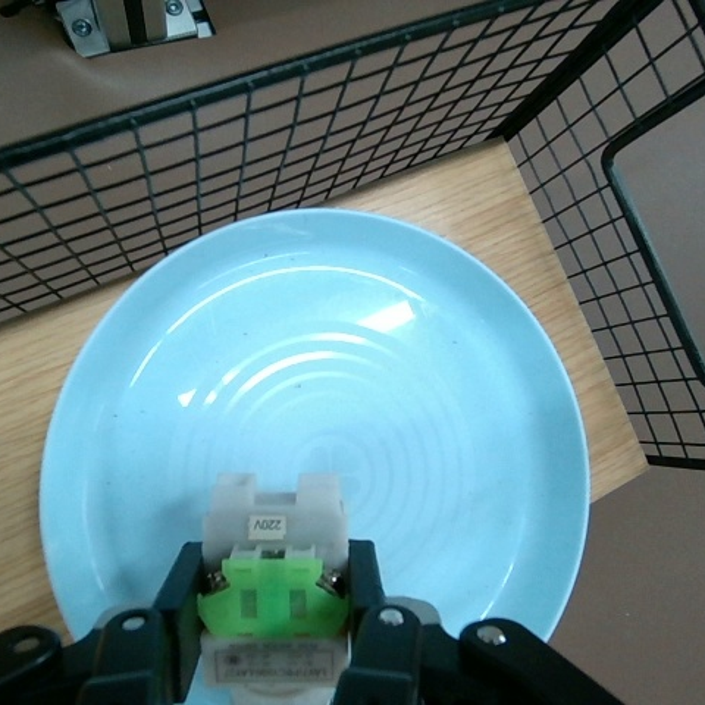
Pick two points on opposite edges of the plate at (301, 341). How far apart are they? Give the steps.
Real size ~ 18.6 cm
Edge pixels: (52, 422), (580, 422)
Size in the image = 580 - 52 = 528 px
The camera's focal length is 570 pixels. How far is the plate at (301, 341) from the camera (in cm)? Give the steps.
Depth = focal length * real size / size in the image = 570 * 18.6 / 528 = 20.1 cm
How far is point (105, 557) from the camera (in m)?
0.181
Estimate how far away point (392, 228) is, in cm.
21.4
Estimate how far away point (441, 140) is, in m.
0.232
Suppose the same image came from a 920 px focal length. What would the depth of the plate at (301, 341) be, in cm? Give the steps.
Depth = focal length * real size / size in the image = 920 * 18.6 / 528 = 32.4 cm
